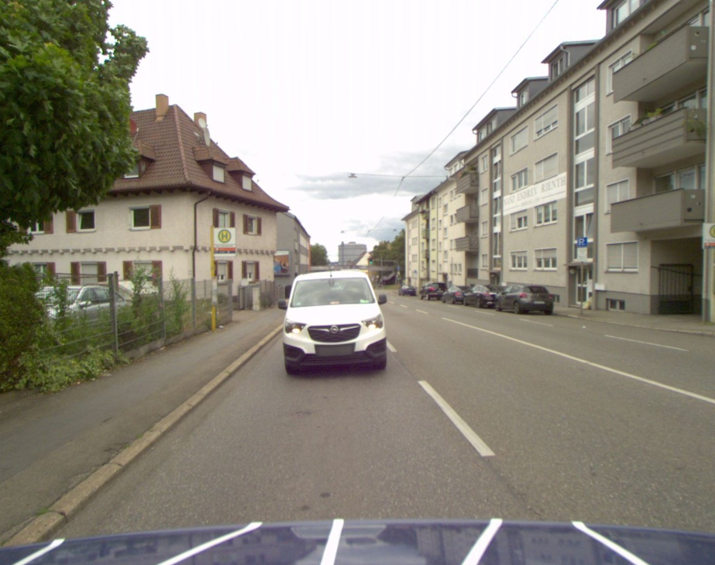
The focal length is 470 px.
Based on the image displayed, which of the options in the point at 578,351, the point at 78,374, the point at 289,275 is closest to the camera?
the point at 78,374

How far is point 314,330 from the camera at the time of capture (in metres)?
7.50

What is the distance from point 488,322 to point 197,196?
1578 centimetres

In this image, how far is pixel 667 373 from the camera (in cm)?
829

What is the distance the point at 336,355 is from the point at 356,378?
0.66 metres

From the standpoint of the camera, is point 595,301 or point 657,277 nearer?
point 657,277

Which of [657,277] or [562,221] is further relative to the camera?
[562,221]

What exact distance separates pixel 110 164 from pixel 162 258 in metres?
19.6

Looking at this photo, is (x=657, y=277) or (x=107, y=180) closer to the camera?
(x=107, y=180)

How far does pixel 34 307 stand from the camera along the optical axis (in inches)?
238

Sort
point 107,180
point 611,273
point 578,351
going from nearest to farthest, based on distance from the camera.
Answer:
1. point 107,180
2. point 578,351
3. point 611,273

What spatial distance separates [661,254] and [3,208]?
2162cm

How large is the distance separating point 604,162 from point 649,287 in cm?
668

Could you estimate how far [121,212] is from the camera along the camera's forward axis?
80.9 ft

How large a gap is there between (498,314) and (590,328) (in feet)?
22.6

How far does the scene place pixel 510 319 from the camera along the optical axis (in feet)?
67.8

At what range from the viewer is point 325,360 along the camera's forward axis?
744 cm

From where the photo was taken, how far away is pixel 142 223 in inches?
1037

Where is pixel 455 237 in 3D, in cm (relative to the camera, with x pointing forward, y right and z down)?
(4982, 1016, -469)

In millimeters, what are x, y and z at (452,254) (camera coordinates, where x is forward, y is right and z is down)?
(51018, 10119, -3042)

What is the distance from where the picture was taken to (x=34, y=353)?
588cm

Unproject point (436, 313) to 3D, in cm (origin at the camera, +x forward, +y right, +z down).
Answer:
(2388, 392, 159)

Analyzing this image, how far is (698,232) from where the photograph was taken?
1699 centimetres
